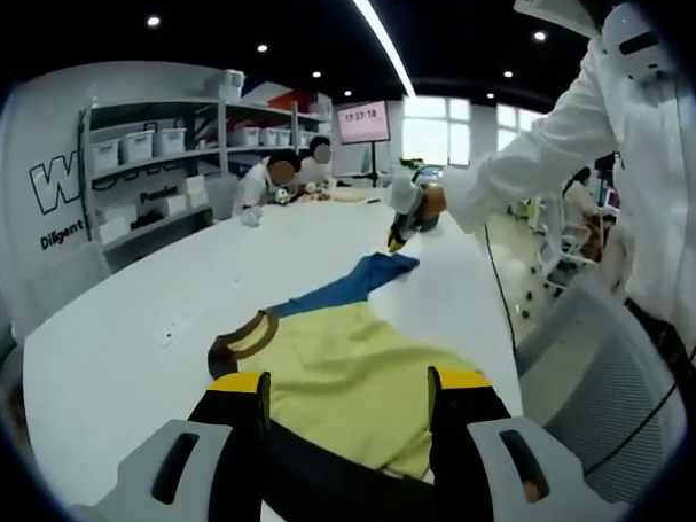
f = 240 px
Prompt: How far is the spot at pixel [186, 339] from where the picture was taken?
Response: 354 millimeters

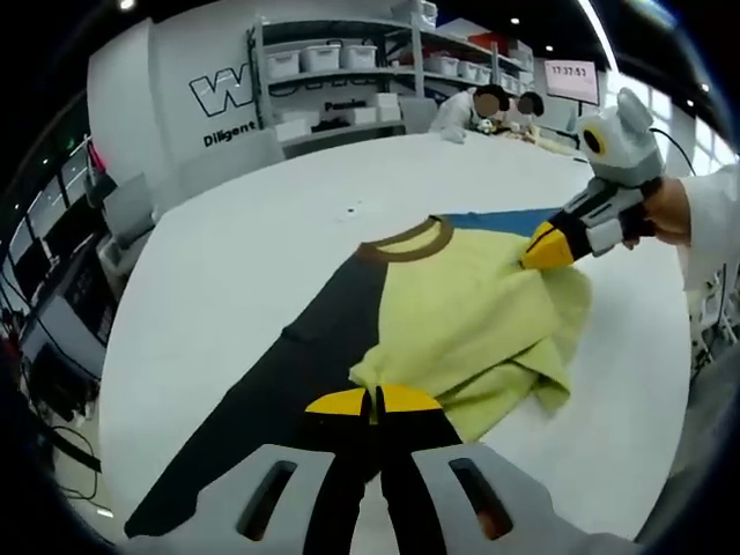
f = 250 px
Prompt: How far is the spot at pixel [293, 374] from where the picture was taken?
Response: 182 millimeters

